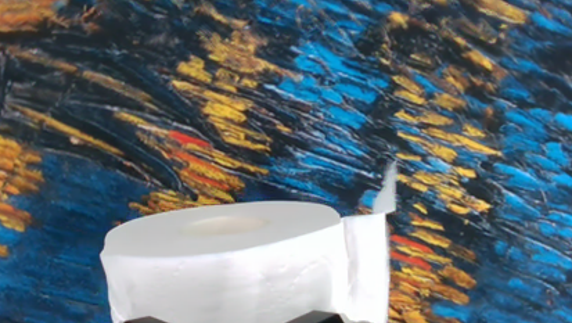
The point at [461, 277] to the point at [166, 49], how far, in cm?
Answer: 22.2 cm.
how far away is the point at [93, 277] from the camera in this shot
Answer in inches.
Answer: 13.6 in.
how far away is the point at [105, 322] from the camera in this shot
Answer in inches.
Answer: 13.6 in.
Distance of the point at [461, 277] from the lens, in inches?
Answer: 15.3 in.
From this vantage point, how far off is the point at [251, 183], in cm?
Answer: 36.1 cm.
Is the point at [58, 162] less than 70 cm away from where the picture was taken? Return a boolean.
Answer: True
